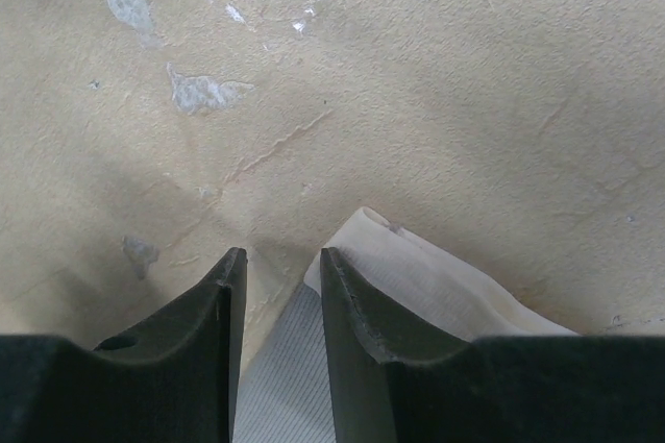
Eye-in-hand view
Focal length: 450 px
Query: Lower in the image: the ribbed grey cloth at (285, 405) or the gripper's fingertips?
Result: the ribbed grey cloth at (285, 405)
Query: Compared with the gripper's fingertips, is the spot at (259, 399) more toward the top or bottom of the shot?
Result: bottom
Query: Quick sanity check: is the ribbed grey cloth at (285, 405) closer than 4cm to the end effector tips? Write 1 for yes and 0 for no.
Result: 0
